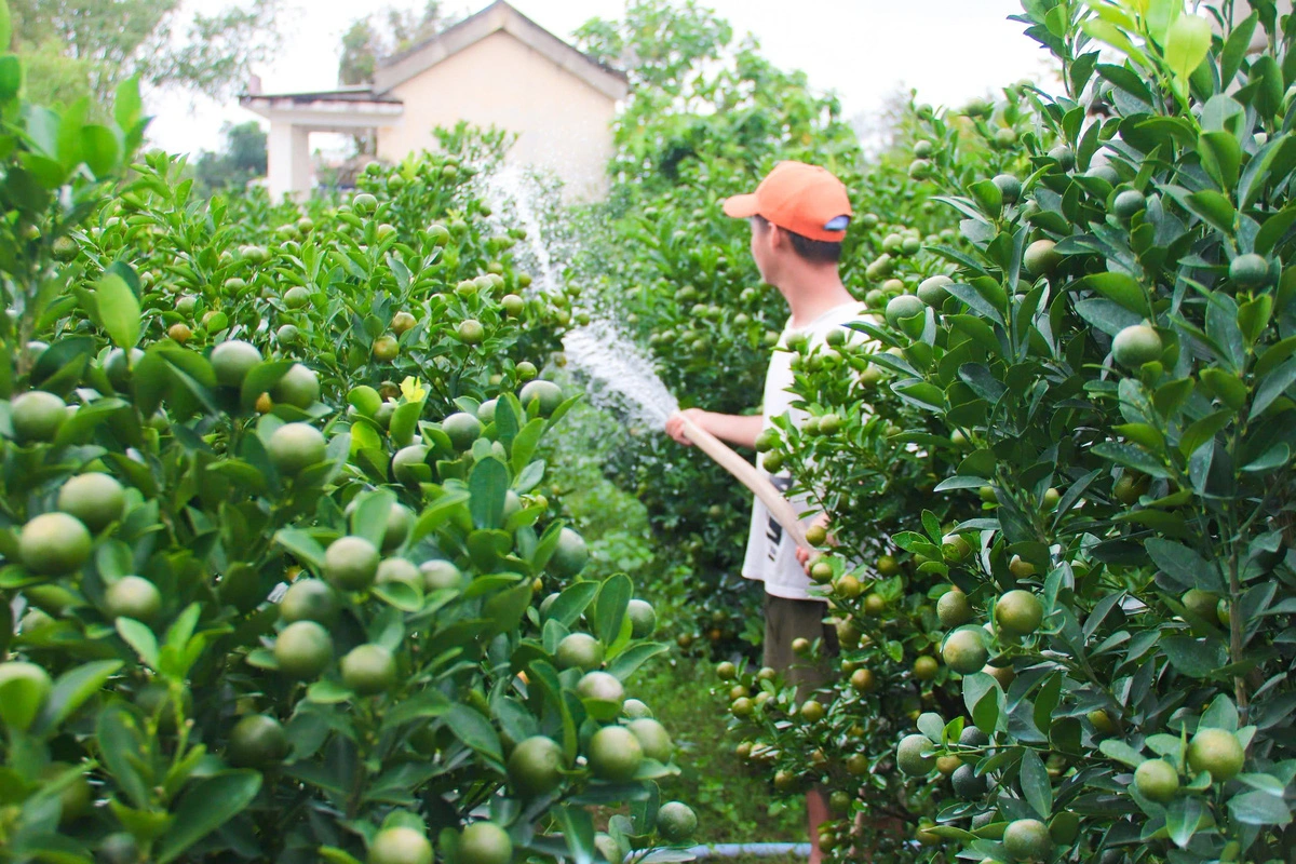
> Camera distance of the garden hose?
2.96 m
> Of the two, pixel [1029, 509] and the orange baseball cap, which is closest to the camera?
pixel [1029, 509]
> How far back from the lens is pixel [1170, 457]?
1.68 m
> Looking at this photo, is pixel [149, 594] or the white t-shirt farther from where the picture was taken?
the white t-shirt
